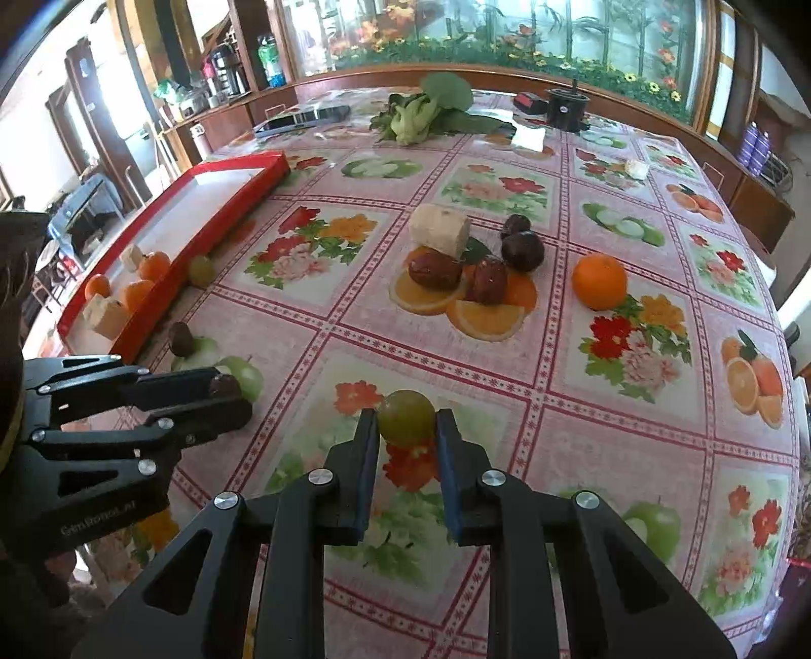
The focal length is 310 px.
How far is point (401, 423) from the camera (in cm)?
11.2
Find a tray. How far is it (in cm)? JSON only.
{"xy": [198, 209], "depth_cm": 29.6}
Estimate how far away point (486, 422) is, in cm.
14.0
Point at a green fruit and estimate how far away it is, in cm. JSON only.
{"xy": [406, 415], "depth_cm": 11.3}
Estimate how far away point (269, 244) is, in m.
0.232
